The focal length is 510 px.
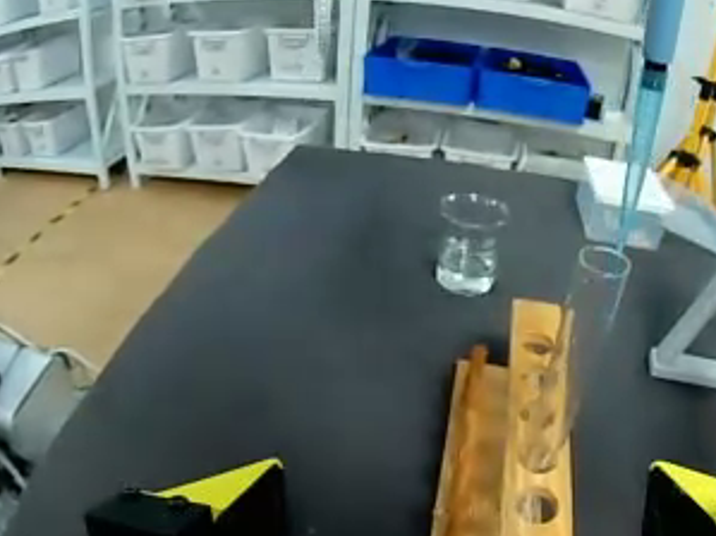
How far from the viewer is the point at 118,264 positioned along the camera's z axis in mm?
1901

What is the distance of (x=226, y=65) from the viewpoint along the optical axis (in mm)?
2009

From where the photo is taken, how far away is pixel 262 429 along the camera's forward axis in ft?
1.179

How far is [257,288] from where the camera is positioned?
503 millimetres

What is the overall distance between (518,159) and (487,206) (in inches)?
64.61

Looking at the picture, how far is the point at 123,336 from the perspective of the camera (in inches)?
61.81

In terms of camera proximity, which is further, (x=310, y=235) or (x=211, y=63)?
(x=211, y=63)

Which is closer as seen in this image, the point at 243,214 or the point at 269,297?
the point at 269,297

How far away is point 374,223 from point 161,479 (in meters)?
0.386

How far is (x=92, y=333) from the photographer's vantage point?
61.95 inches

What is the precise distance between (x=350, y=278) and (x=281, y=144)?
1.682m

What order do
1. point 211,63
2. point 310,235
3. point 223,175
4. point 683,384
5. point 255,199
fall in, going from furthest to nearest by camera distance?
1. point 223,175
2. point 211,63
3. point 255,199
4. point 310,235
5. point 683,384

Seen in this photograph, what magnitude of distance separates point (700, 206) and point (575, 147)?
173.5cm

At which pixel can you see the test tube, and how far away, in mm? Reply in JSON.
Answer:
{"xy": [592, 333], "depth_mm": 178}

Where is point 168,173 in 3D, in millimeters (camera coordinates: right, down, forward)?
(-949, -461, 2353)

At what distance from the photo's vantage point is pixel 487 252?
46.3 centimetres

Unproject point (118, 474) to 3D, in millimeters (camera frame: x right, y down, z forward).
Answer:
(-183, 144, 319)

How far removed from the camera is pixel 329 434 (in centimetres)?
35.5
